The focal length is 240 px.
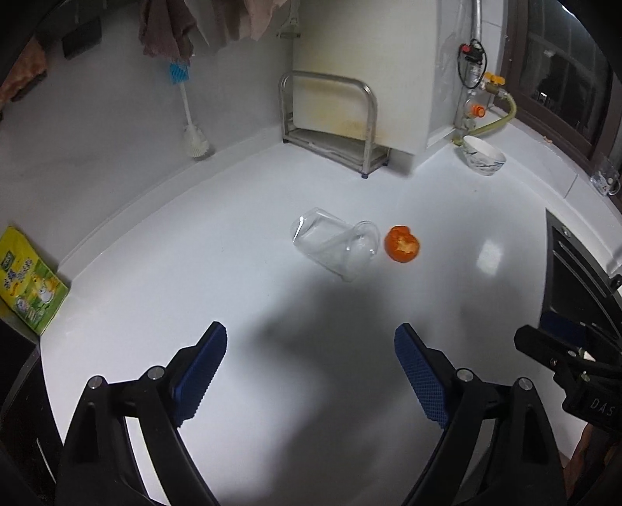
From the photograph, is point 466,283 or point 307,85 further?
point 307,85

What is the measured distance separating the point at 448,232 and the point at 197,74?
0.47m

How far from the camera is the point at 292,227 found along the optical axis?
320 mm

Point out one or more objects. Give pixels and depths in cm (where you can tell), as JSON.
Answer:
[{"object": "orange peel", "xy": [402, 243], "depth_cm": 26.8}, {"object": "clear plastic cup", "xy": [335, 243]}, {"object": "white counter", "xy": [194, 241], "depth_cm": 31.1}]

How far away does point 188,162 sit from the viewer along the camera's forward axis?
36.0cm

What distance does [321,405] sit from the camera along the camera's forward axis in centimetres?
18.9

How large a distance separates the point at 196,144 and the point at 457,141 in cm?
63.4

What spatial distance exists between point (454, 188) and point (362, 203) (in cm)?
20.9

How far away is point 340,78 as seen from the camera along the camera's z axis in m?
0.28

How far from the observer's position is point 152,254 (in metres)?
0.30

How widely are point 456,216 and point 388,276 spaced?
0.19 metres

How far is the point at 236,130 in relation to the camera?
392 millimetres

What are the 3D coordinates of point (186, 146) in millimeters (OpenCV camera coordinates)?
(-214, -197, 333)

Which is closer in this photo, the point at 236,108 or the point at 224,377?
the point at 224,377

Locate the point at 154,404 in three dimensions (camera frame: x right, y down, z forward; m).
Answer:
(-0.048, 0.043, 0.051)

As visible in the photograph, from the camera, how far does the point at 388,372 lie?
0.674 ft

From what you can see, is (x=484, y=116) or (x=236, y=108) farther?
(x=484, y=116)

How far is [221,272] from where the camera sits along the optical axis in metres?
0.28
